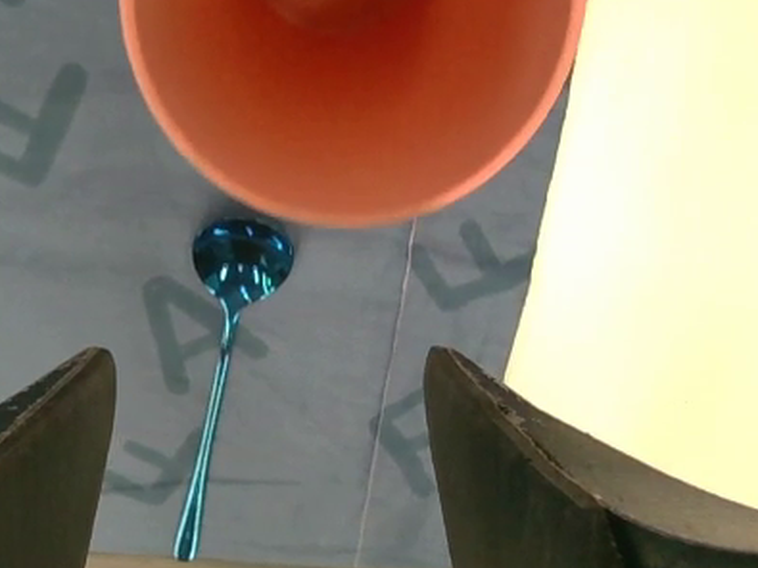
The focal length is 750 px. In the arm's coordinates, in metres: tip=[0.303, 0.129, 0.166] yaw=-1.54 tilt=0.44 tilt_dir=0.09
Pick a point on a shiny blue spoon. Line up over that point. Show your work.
Shiny blue spoon: at (240, 256)
Going straight down, the gripper lands at: (282, 143)
Error right in the image ≈ -0.015 m
Error up in the image ≈ -0.039 m
Image right, in the arm's axes = (cos(yaw), sin(yaw)) = (cos(-1.54), sin(-1.54)) = (0.031, -1.000)
Image up, in the arm's axes = (-sin(yaw), cos(yaw)) = (1.000, 0.031)
Move = error right × image right + error up × image up = -0.015 × (0.031, -1.000) + (-0.039) × (1.000, 0.031) = (-0.039, 0.014) m
Goal = tip + move = (0.303, 0.129) + (-0.039, 0.014) = (0.264, 0.143) m
Distance to move = √((-0.039)² + 0.014²) = 0.041 m
Lined up to begin with (within 0.02 m)? 0.041 ≥ 0.02, so no
